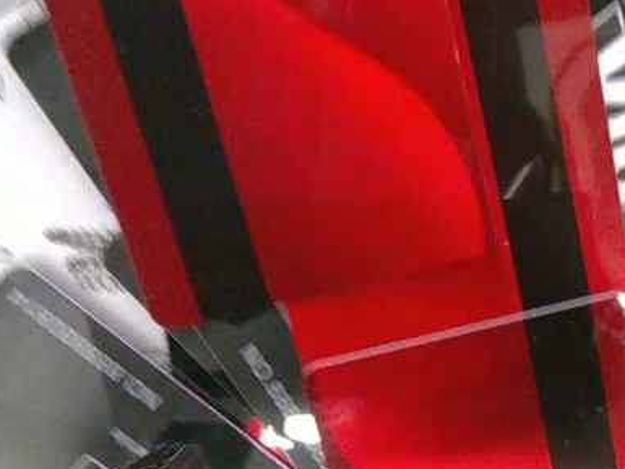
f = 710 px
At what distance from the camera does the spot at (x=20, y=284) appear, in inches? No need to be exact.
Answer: 5 inches
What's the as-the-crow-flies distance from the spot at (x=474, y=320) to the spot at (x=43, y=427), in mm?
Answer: 71 millimeters
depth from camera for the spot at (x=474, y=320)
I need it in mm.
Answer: 109 millimeters
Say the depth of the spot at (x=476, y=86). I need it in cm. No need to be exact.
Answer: 10 centimeters
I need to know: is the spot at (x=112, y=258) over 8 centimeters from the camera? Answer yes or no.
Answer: yes
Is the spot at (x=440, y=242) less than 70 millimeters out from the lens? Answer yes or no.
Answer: no
